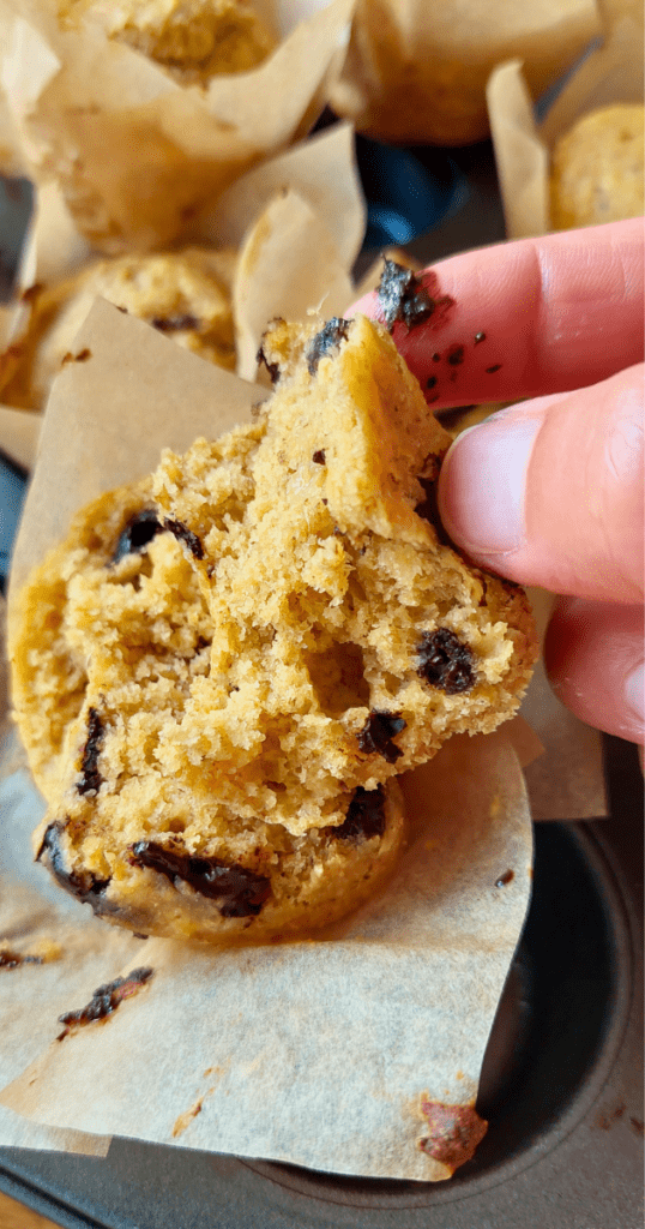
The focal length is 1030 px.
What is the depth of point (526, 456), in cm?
11.3
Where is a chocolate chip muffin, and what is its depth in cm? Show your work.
Pixel: (260, 657)
Edges: (133, 927), (398, 357)
Span in the image = √((398 − 133)² + (927 − 357)²) = 629 px
Real span ≈ 7.3 cm
Distance from the camera = focal length × real span ÷ span in the image = 1030 × 7.3 ÷ 629 = 12.0 cm
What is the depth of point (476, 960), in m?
0.120
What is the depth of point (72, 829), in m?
0.122
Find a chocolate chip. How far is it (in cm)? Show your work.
Pixel: (206, 877)
Edges: (132, 846), (264, 900)
Span in the image = √((264 − 132)² + (900 − 846)²) = 143 px
Real span ≈ 1.7 cm
Distance from the camera = focal length × real span ÷ span in the image = 1030 × 1.7 ÷ 143 = 12.2 cm
